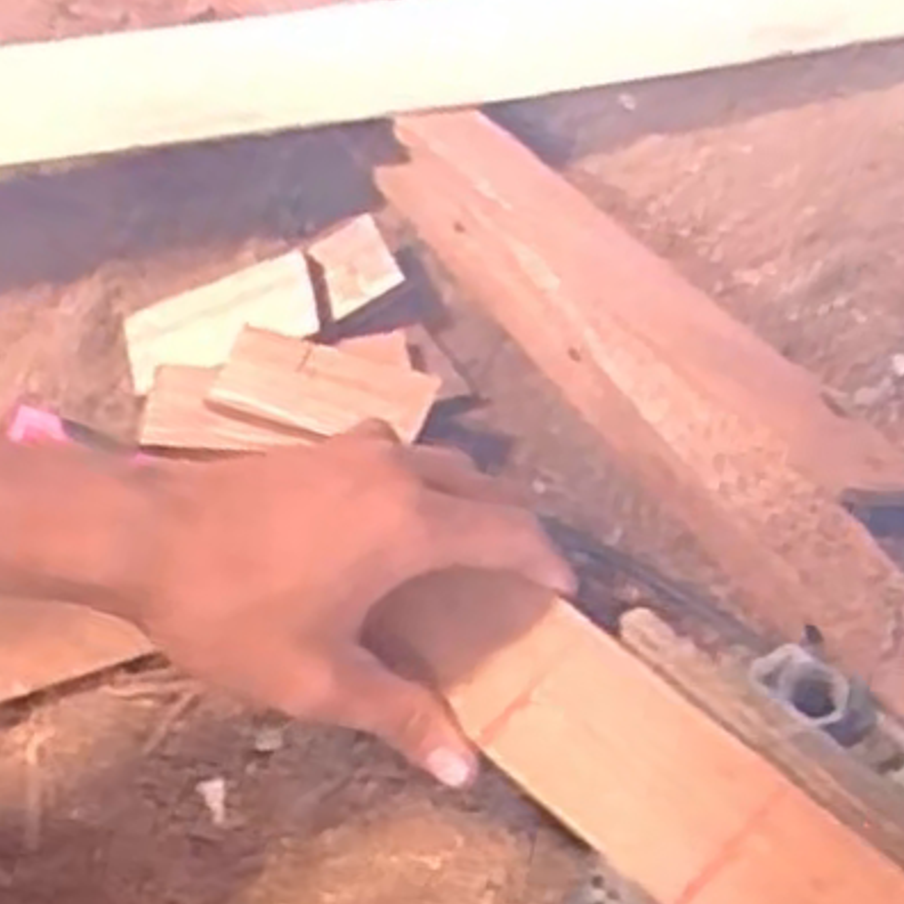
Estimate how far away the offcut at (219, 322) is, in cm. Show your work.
Edges: (126, 355), (316, 289)
Actual span ≈ 7.9 cm
Span in the image = √((316 - 126)² + (355 - 289)²) = 201 px
Focal length ≈ 1520 px
Distance from the camera = focal length × actual span / span in the image = 1520 × 7.9 / 201 = 59.7 cm
